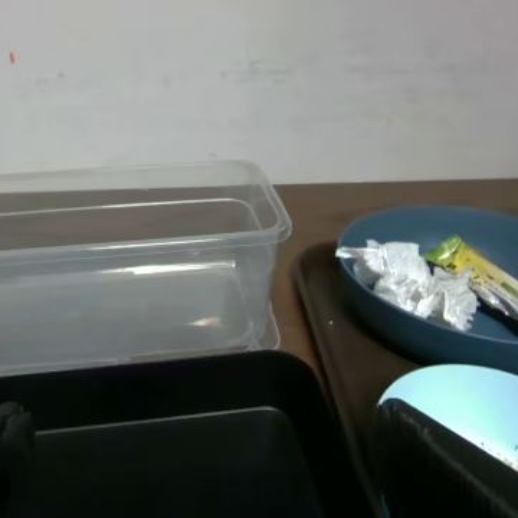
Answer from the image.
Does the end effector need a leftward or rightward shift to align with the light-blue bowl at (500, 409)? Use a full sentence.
From the hand's current position, the light-blue bowl at (500, 409) is to the right.
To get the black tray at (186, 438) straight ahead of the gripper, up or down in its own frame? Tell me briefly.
It's down in the gripper's frame.
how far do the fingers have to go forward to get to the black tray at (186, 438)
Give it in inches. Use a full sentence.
The approach-axis offset between the TCP and the black tray at (186, 438) is 5 inches.
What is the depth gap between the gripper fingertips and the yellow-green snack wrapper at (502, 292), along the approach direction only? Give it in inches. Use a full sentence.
Counting only the direction the gripper points, the yellow-green snack wrapper at (502, 292) is ahead of the jaw tips by 10 inches.
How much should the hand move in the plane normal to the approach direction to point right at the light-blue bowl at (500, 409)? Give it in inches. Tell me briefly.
It's 7 inches right and 5 inches down.
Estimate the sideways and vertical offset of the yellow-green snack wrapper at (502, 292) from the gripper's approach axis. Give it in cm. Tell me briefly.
It's 24 centimeters right and 11 centimeters down.
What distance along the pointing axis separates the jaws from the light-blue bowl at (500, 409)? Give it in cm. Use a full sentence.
The gripper's remaining advance to be level with the light-blue bowl at (500, 409) is 13 centimeters.
